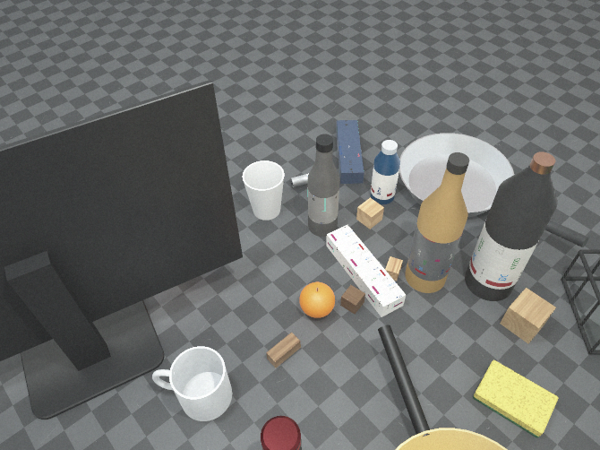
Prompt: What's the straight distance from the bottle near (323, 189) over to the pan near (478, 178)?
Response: About 40.2 centimetres.

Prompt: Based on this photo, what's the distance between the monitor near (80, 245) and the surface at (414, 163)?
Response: About 74.4 centimetres.

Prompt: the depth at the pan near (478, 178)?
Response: About 115.7 centimetres.

